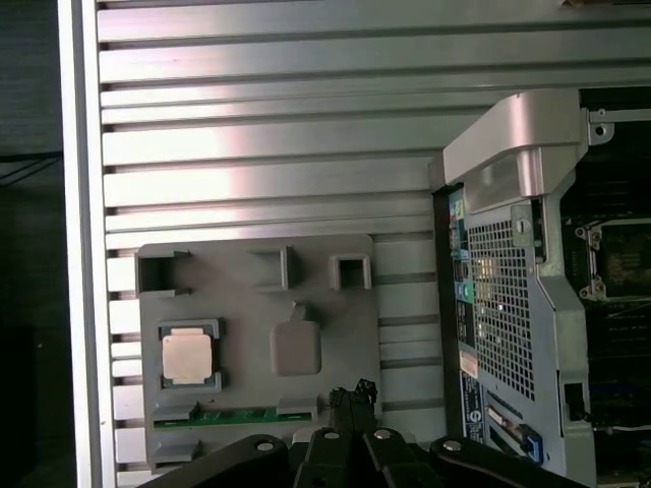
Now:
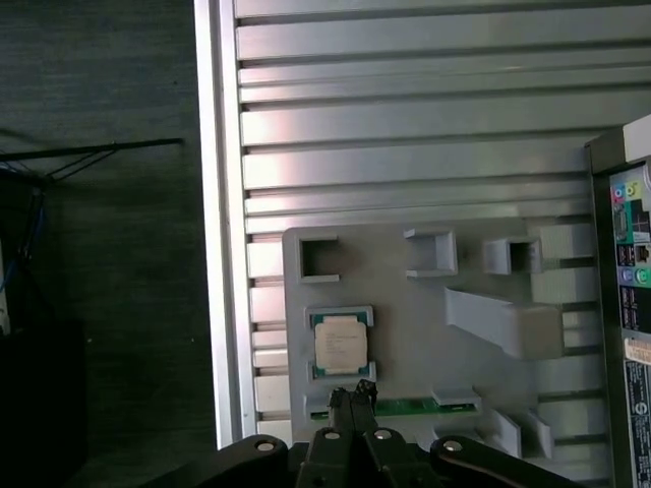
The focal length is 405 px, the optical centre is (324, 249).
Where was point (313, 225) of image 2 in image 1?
[170, 241]
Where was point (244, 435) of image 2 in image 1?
[102, 442]
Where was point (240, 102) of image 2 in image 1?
[102, 123]
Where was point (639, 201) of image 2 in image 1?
[462, 221]
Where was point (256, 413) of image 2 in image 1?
[114, 421]
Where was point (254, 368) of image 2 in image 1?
[113, 378]
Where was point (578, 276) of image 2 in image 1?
[423, 290]
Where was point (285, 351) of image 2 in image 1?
[140, 361]
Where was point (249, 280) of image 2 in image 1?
[110, 293]
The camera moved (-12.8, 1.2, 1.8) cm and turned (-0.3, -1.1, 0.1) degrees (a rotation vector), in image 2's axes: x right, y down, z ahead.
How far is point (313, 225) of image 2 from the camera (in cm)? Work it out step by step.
In image 1: (170, 241)
Lens distortion: small
Without the rotation = (170, 241) rotated by (0.3, 1.1, -0.1) degrees = (179, 239)
Disparity in x = 179 - 313 = -134 px
Pixels from centre = 179 - 324 = -145 px
Depth = (focal length * move right - pixels from centre * move ahead) / disparity = (405 * (-12.8) - (-145) * 1.8) / (-134) = (-5184 - (-261)) / (-134) = -4923 / (-134) = 36.7 cm
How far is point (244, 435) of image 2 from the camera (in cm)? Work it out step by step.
In image 1: (102, 442)
Lens distortion: small
Without the rotation = (102, 442) rotated by (0.3, 1.1, -0.1) degrees = (113, 438)
Disparity in x = 113 - 244 = -131 px
Pixels from centre = 113 - 324 = -211 px
Depth = (focal length * move right - pixels from centre * move ahead) / disparity = (405 * (-12.8) - (-211) * 1.8) / (-131) = (-5184 - (-379.8)) / (-131) = -4804.2 / (-131) = 36.7 cm
